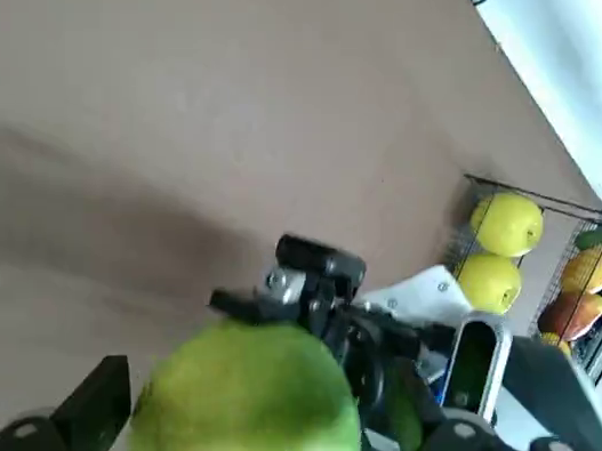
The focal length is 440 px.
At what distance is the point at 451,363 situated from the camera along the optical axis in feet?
0.727

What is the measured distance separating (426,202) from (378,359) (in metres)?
0.572

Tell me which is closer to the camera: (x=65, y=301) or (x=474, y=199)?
(x=65, y=301)

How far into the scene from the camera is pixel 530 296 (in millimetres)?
1073

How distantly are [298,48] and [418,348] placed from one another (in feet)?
1.365

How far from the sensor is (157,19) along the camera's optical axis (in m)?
0.429

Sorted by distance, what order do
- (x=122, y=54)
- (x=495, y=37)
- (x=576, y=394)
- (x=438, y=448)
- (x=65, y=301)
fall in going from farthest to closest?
(x=495, y=37) > (x=65, y=301) > (x=122, y=54) > (x=576, y=394) > (x=438, y=448)

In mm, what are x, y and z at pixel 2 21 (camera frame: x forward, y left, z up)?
(362, 253, 174)

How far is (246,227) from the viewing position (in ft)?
1.850

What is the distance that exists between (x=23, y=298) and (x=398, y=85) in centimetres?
53.8

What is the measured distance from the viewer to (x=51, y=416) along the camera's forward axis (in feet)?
0.345

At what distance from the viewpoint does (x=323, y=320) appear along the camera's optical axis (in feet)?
0.716

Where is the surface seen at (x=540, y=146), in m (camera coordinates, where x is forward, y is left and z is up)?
(0.894, -0.479, 0.158)

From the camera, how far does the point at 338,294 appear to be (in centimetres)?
23.9

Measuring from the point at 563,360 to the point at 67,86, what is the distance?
43.9 centimetres

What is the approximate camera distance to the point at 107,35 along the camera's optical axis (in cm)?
41.0

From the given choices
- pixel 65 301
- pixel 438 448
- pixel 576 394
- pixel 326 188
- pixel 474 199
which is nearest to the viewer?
pixel 438 448

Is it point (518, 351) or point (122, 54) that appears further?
point (122, 54)

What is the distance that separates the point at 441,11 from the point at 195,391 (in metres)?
0.658

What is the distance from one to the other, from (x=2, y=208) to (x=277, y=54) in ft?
1.085

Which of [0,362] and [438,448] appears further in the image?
[0,362]

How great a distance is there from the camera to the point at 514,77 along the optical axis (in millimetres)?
777

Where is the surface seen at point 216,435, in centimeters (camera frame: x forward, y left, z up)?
(12.7, 2.4, -6.0)
